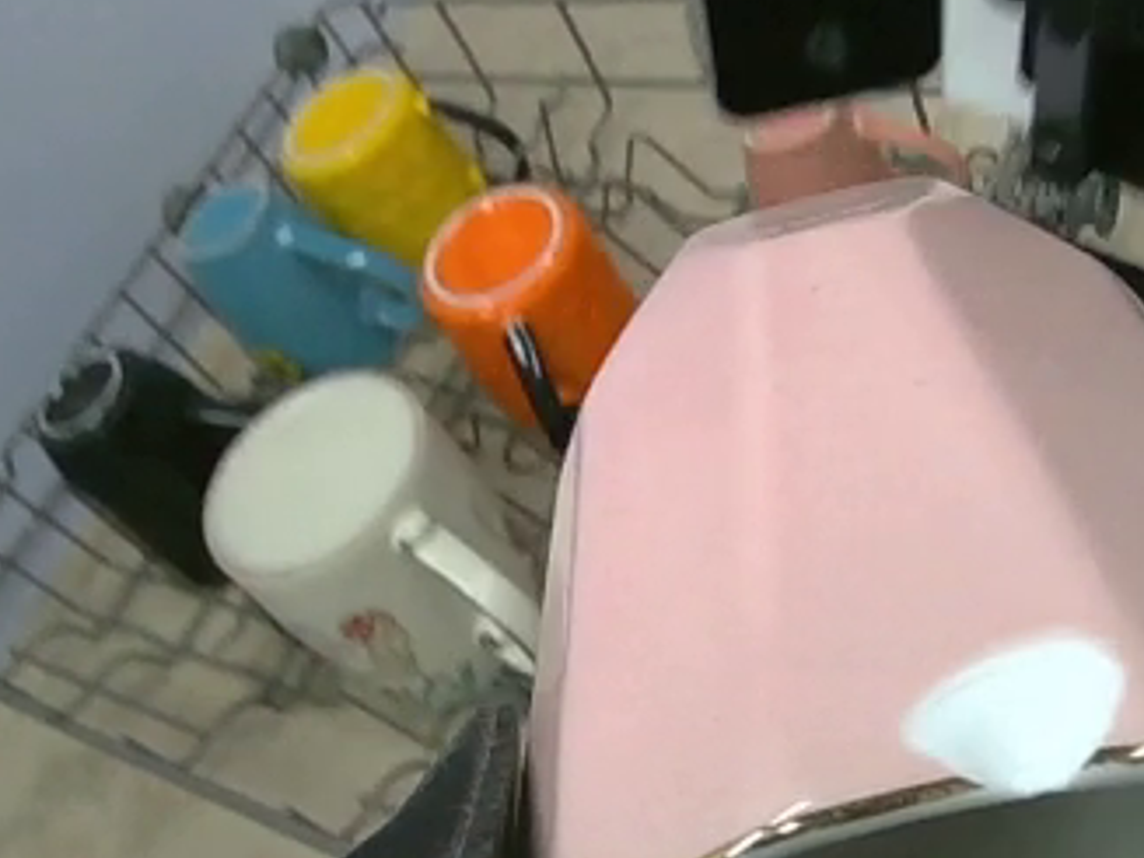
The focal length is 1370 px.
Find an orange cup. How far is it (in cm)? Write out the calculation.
Pixel: (519, 260)
Endpoints: (461, 358), (609, 252)
Apparent size = sqrt((609 - 461)**2 + (358 - 252)**2) = 182 px
Real size ~ 8.3 cm
Depth = focal length * real size / apparent size = 1370 * 8.3 / 182 = 62.5 cm
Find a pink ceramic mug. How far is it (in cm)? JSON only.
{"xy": [963, 618], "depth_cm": 10.0}
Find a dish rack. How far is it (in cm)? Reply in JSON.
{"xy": [36, 607], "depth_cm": 73.3}
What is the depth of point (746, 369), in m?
0.14
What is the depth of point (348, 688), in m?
0.63
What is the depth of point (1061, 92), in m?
0.21
